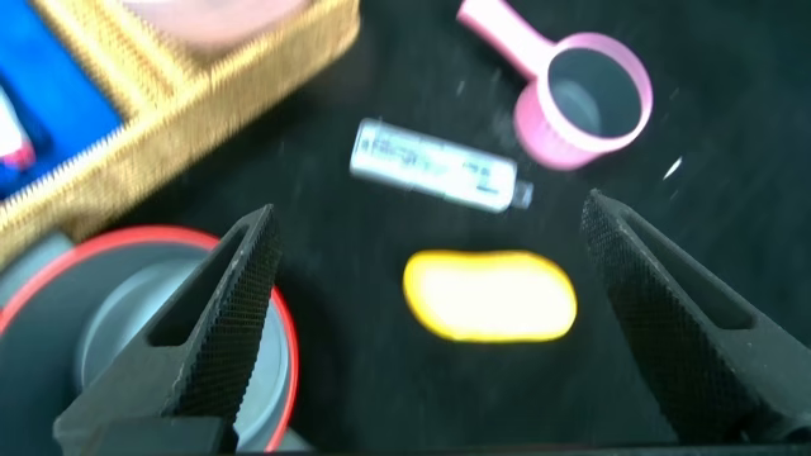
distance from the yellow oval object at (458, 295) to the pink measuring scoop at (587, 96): 221 mm
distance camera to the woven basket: 228 mm
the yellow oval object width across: 59 mm
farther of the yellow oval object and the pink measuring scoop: The pink measuring scoop
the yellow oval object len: 115 mm
